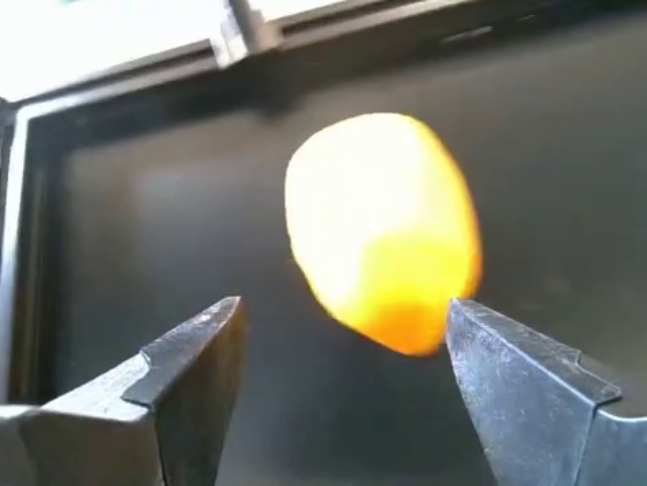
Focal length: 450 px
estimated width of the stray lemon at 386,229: 2.0 inches
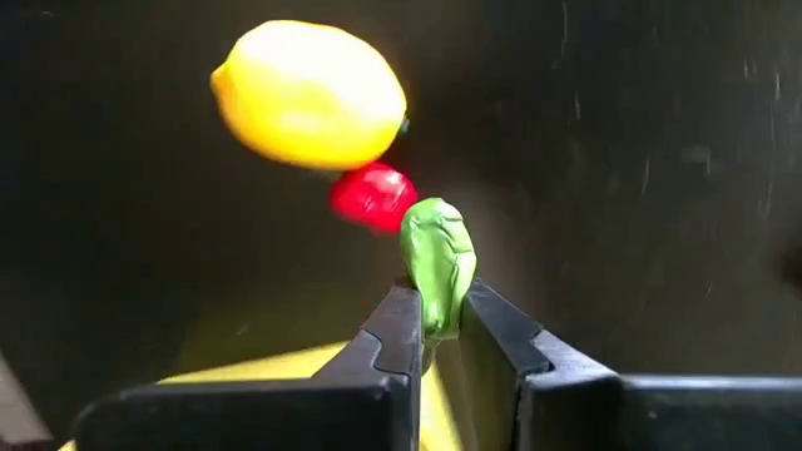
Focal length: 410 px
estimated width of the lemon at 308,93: 2.0 inches
